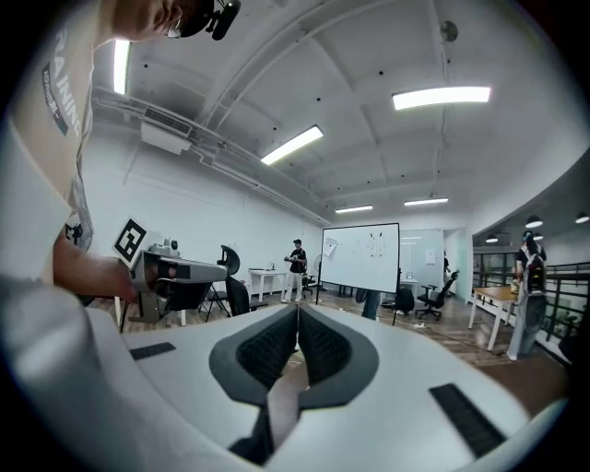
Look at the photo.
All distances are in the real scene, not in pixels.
Pixel (195, 241) and pixel (373, 247) sit about ten feet from each other.
The 3D distance between pixel (302, 170) and pixel (184, 141) comes to ten feet.
The vector from pixel (388, 314) to pixel (262, 123) has a length of sixteen feet.
